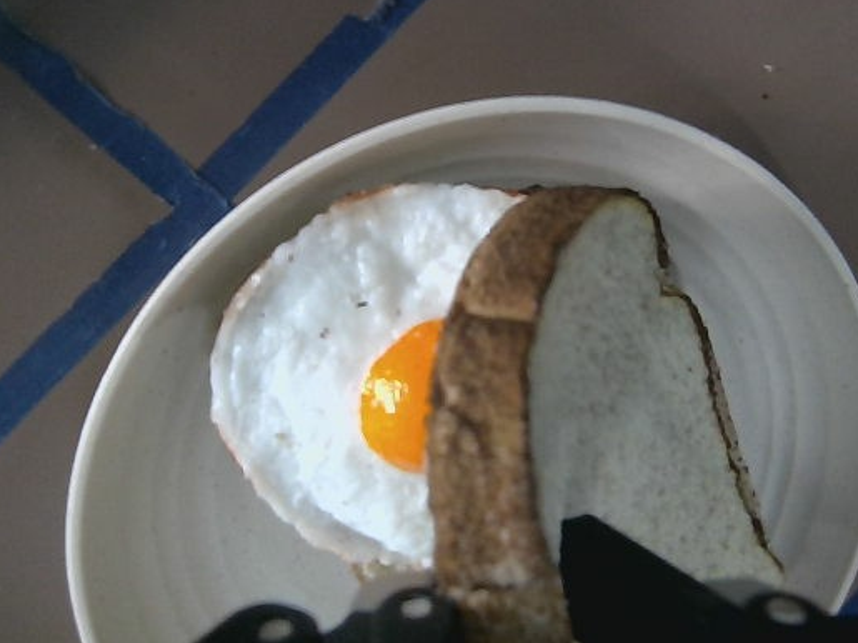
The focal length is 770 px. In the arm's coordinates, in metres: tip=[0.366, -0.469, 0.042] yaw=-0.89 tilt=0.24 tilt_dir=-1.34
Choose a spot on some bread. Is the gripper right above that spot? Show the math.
Bread: at (577, 397)
Spot straight below the gripper: (477, 450)
Gap right in the image ≈ 0.003 m
Gap up in the image ≈ 0.039 m
Image right, in the arm's axes = (cos(yaw), sin(yaw)) = (cos(-0.89), sin(-0.89)) = (0.629, -0.777)
Image up, in the arm's axes = (-sin(yaw), cos(yaw)) = (0.777, 0.629)
Move = gap right × image right + gap up × image up = 0.003 × (0.629, -0.777) + 0.039 × (0.777, 0.629) = (0.032, 0.022) m
New position = tip + move = (0.366, -0.469) + (0.032, 0.022) = (0.398, -0.447) m
Distance to move = √(0.032² + 0.022²) = 0.039 m
Lined up (within 0.02 m)? 0.039 ≥ 0.02, so no
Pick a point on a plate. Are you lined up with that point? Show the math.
Plate: at (174, 543)
Spot straight below the gripper: (477, 450)
Gap right in the image ≈ -0.076 m
Gap up in the image ≈ -0.009 m
Image right, in the arm's axes = (cos(yaw), sin(yaw)) = (cos(-0.89), sin(-0.89)) = (0.629, -0.777)
Image up, in the arm's axes = (-sin(yaw), cos(yaw)) = (0.777, 0.629)
Move = gap right × image right + gap up × image up = -0.076 × (0.629, -0.777) + (-0.009) × (0.777, 0.629) = (-0.055, 0.053) m
New position = tip + move = (0.366, -0.469) + (-0.055, 0.053) = (0.311, -0.416) m
Distance to move = √((-0.055)² + 0.053²) = 0.076 m
Lined up (within 0.02 m)? 0.076 ≥ 0.02, so no
